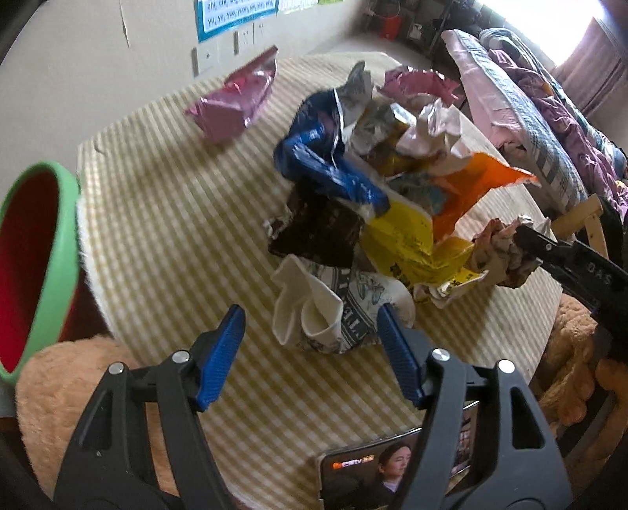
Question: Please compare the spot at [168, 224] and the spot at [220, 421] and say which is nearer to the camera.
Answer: The spot at [220, 421]

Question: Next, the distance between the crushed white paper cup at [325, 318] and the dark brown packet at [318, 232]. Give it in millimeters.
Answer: Approx. 54 mm

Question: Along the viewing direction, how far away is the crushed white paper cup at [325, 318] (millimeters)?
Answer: Approx. 120 mm

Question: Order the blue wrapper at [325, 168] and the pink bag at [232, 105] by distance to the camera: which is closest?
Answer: The blue wrapper

